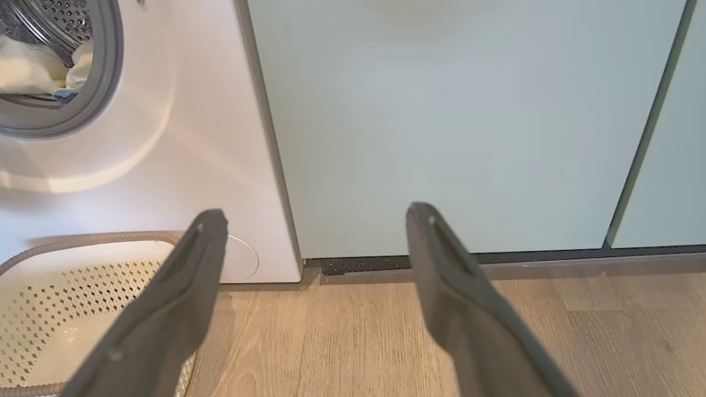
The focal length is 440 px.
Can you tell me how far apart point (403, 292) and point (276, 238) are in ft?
0.731

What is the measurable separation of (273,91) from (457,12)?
0.204m

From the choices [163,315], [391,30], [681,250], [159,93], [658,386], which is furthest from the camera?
[681,250]

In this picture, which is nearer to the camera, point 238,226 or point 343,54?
point 343,54

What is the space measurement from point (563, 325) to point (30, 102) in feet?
2.660

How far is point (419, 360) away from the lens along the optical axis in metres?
0.615

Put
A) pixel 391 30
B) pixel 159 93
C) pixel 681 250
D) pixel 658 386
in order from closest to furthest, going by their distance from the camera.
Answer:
pixel 391 30 < pixel 159 93 < pixel 658 386 < pixel 681 250

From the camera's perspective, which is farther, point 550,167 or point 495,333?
point 550,167

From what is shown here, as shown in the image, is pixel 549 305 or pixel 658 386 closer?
pixel 658 386

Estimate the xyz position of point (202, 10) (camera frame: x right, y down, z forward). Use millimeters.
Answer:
(-149, -186, 409)

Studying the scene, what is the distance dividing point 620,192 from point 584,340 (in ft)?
0.686

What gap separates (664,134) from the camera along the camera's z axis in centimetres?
51.5

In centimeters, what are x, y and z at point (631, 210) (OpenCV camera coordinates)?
(35.6, 1.4, 58.9)

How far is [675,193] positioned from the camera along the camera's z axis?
57.2 cm

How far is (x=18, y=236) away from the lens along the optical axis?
64.0 cm

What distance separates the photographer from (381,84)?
18.31 inches

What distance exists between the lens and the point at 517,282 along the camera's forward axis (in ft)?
2.338

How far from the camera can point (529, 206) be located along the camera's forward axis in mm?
582

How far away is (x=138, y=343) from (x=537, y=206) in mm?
580

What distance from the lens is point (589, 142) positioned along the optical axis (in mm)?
520

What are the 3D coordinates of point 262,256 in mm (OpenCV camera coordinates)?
(-136, 86, 651)

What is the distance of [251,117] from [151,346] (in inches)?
17.54

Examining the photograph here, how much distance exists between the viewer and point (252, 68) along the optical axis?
0.453m
